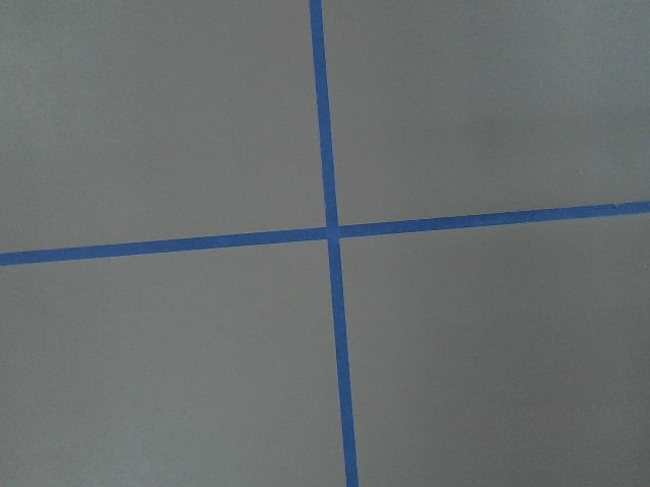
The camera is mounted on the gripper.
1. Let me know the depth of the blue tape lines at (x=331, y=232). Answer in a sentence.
The camera is separated from the blue tape lines at (x=331, y=232) by 39.6 cm.
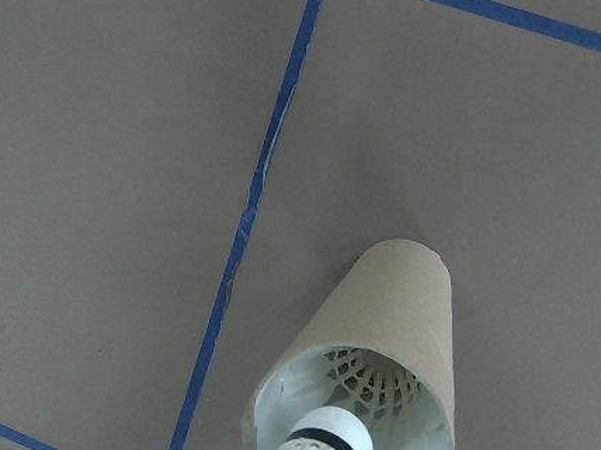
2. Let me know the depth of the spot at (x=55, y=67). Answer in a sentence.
The camera is separated from the spot at (x=55, y=67) by 46.5 cm.
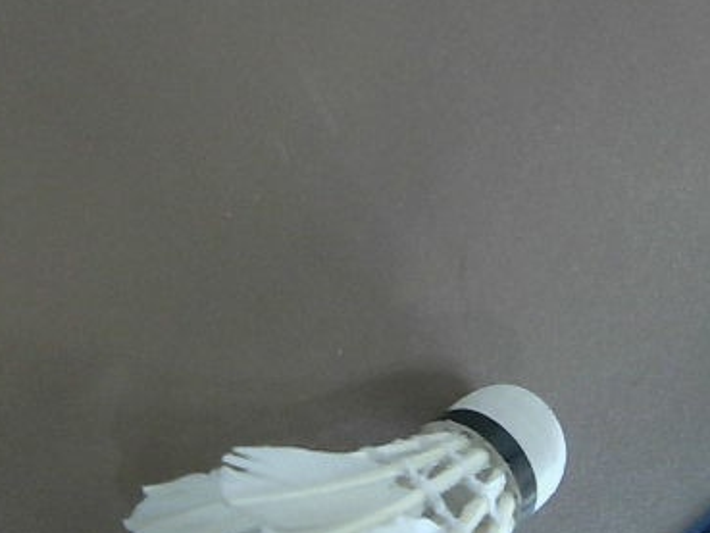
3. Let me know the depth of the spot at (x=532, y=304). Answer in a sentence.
The camera is separated from the spot at (x=532, y=304) by 21.5 cm.
